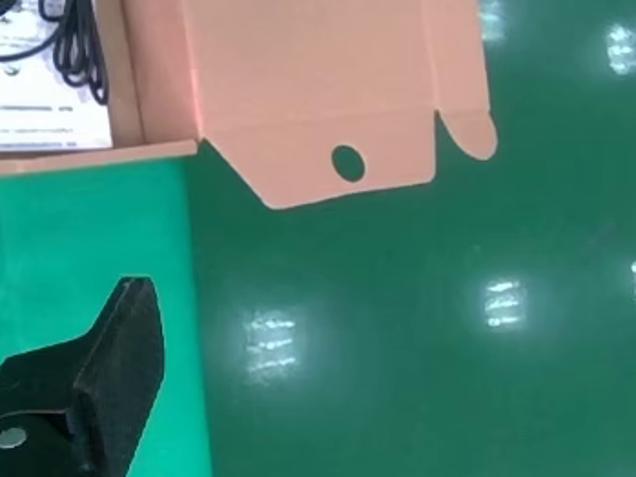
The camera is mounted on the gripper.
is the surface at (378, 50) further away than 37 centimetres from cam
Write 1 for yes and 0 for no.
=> 1
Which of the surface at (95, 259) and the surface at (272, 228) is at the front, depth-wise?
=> The surface at (95, 259)
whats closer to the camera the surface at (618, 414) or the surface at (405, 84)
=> The surface at (405, 84)
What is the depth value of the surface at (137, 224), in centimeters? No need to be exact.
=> Roughly 46 centimetres
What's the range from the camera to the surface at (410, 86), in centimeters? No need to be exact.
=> Roughly 51 centimetres
